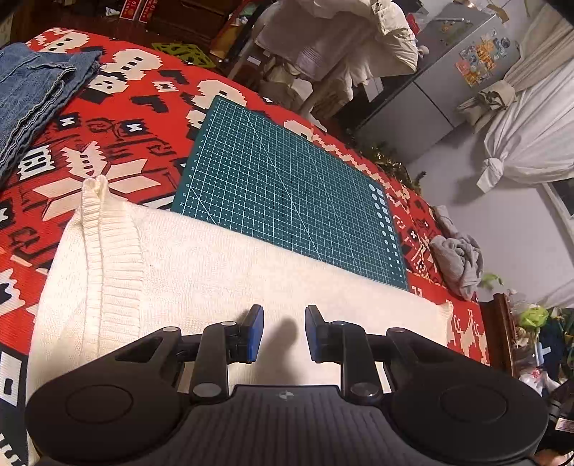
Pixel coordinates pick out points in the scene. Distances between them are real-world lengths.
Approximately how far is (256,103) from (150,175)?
0.667ft

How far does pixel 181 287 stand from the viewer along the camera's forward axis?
14.9 centimetres

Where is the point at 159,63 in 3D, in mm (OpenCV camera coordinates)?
(-158, -234, 246)

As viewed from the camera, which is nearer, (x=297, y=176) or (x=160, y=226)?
(x=160, y=226)

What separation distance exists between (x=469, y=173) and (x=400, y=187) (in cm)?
130.4

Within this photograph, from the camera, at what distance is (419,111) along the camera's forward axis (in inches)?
53.05

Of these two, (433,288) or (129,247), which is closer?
(129,247)

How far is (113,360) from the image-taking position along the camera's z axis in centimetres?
6.4

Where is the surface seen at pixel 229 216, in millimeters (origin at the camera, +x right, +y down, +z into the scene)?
(-46, -27, 209)

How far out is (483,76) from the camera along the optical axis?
1007 mm

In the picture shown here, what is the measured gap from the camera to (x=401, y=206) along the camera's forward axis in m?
0.426

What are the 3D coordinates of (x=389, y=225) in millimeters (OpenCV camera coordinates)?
(146, -36, 359)

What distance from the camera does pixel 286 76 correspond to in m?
1.333

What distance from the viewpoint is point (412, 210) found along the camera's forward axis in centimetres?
45.0

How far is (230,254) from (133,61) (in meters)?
0.279

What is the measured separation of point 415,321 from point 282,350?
18.3cm

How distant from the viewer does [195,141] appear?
0.223m

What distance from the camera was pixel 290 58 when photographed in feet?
2.494

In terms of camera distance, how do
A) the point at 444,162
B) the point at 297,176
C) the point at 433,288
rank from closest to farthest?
the point at 297,176 < the point at 433,288 < the point at 444,162

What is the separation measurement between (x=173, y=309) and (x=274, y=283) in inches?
2.96

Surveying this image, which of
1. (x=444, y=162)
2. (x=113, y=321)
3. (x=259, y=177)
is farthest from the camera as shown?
(x=444, y=162)

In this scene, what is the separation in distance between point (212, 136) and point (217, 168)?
0.144 feet

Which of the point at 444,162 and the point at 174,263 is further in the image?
the point at 444,162
